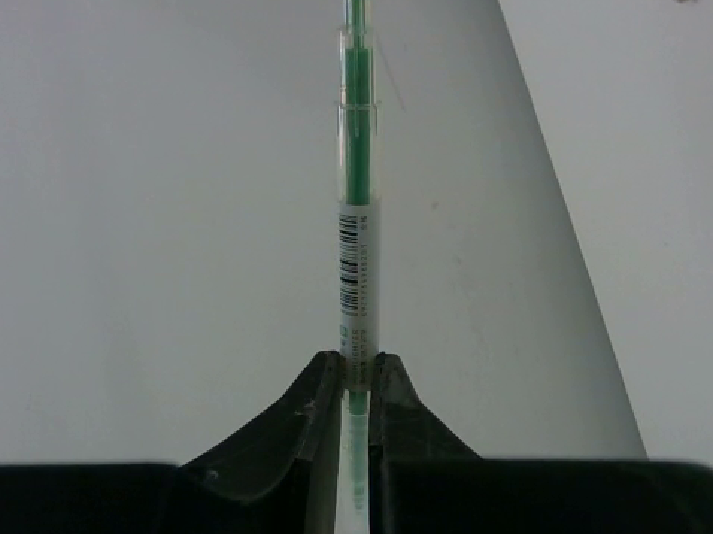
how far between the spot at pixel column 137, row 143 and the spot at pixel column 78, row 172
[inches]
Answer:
around 3.5 inches
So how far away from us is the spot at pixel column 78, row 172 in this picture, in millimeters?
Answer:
around 803 millimeters
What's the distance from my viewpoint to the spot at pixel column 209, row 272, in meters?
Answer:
around 0.762 meters
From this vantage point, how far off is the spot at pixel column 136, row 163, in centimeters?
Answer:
around 79.7 centimeters
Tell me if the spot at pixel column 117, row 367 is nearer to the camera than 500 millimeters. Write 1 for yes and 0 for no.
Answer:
0
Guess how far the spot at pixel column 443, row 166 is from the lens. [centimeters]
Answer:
around 75.6 centimeters
